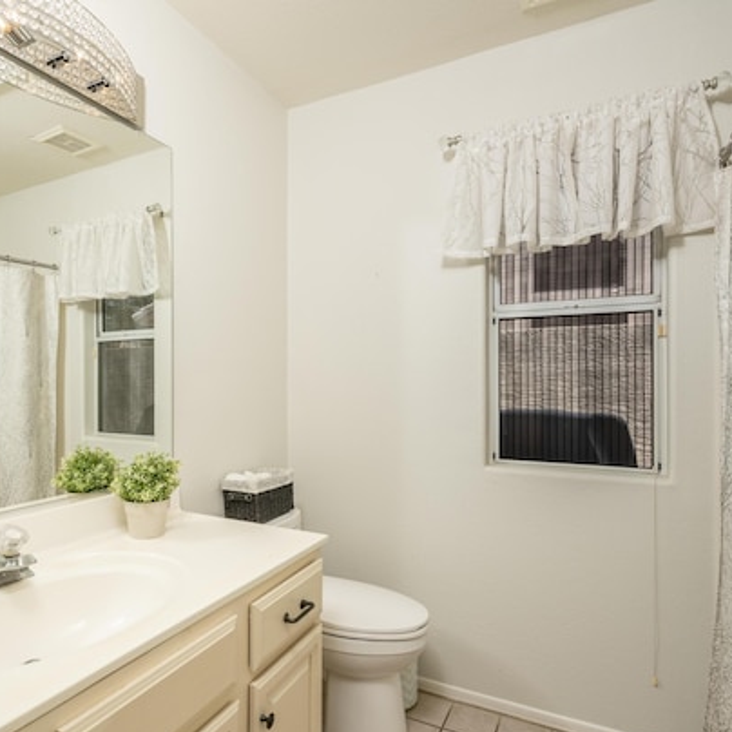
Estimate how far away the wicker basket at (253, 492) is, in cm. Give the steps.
Edge pixels: (221, 494), (294, 494)
Real span ≈ 26.3 cm
Span in the image = 294 − 221 = 73 px
Focal length ≈ 500 px
Distance = focal length × real span / span in the image = 500 × 26.3 / 73 = 180.1 cm
